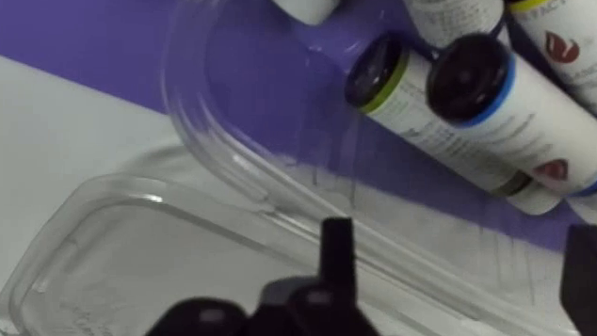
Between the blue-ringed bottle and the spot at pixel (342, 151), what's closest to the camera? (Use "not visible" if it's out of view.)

the blue-ringed bottle

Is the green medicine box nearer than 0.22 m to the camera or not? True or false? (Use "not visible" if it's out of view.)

not visible

